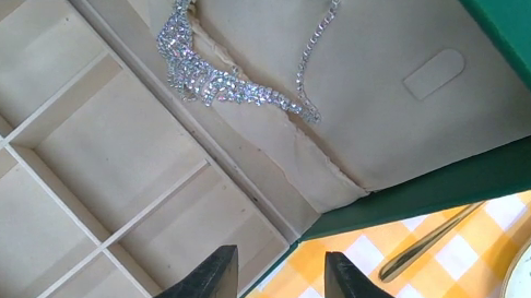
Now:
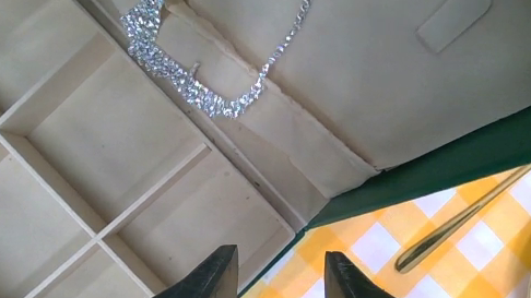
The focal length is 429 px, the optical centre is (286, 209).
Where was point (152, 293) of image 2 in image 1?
[151, 295]
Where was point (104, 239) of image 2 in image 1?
[108, 248]
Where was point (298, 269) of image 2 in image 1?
[290, 277]
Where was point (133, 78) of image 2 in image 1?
[138, 95]
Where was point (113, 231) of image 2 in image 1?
[117, 240]
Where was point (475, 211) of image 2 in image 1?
[453, 225]
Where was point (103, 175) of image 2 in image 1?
[107, 186]
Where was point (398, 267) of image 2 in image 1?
[381, 277]
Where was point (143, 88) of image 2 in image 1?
[147, 106]
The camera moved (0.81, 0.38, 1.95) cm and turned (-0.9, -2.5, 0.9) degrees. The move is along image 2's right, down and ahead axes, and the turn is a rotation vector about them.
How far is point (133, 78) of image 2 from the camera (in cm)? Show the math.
In image 1: (138, 95)
Lens distortion: small
With the camera's turn undone = (138, 95) rotated by (0.9, 2.5, -0.9) degrees = (156, 92)
Parallax in x = 156 - 133 = 23 px
Pixels from centre = 156 - 286 = -130 px
Depth = (focal length * move right - pixels from centre * move ahead) / parallax = (429 * 0.81 - (-130) * 1.95) / 23 = (347.49 - (-253.5)) / 23 = 600.99 / 23 = 26.1 cm
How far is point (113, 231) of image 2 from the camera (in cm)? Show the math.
In image 1: (117, 240)
Lens distortion: small
With the camera's turn undone = (117, 240) rotated by (0.9, 2.5, -0.9) degrees = (139, 235)
Parallax in x = 139 - 113 = 26 px
Pixels from centre = 139 - 286 = -147 px
Depth = (focal length * move right - pixels from centre * move ahead) / parallax = (429 * 0.81 - (-147) * 1.95) / 26 = (347.49 - (-286.65)) / 26 = 634.14 / 26 = 24.4 cm
